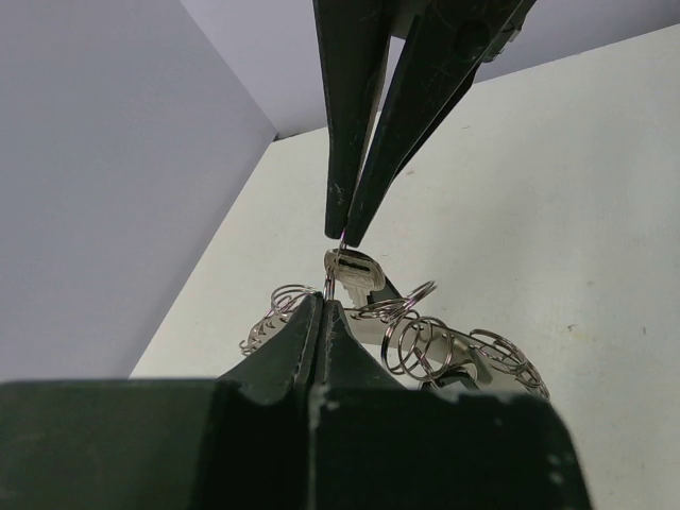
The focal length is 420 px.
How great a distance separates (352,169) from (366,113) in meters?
0.018

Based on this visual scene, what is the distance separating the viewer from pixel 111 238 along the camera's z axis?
640 mm

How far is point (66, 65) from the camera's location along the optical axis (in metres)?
0.591

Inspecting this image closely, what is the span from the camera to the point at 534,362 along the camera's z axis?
0.343 m

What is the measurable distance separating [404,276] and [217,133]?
52.6 centimetres

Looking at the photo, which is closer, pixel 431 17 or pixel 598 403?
pixel 431 17

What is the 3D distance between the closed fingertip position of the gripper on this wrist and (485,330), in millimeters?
273

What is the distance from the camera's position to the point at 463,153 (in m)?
0.552

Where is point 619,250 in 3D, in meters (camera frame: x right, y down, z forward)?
(0.248, -0.008, 0.364)

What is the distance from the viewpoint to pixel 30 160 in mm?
553

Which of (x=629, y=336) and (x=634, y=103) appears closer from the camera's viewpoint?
(x=629, y=336)

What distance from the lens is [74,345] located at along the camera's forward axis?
594mm

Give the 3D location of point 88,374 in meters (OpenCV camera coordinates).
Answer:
(-0.367, 0.169, 0.609)

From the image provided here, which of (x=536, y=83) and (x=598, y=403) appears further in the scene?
(x=536, y=83)

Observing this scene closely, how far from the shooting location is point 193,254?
0.760 metres

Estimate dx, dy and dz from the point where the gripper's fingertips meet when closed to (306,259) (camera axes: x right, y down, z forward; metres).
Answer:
(-0.039, -0.017, 0.438)

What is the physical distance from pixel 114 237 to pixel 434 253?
48.6 cm

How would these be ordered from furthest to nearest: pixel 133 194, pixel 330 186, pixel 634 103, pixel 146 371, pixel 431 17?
pixel 133 194
pixel 146 371
pixel 634 103
pixel 330 186
pixel 431 17

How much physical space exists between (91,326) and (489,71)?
0.731m

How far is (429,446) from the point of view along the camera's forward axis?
0.101ft

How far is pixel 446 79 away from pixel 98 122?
2.208ft

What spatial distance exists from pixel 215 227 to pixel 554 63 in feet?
2.025

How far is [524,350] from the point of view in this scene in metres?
0.354

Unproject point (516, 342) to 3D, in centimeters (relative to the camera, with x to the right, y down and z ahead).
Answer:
(15.6, 7.2, 36.1)

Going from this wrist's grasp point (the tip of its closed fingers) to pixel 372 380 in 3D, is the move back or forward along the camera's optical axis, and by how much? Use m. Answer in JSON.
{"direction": "back", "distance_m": 0.072}

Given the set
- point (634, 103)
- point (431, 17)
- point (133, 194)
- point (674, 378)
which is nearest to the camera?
point (431, 17)

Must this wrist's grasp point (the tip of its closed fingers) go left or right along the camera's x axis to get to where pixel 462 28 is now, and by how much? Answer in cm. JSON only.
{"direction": "right", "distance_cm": 3.3}
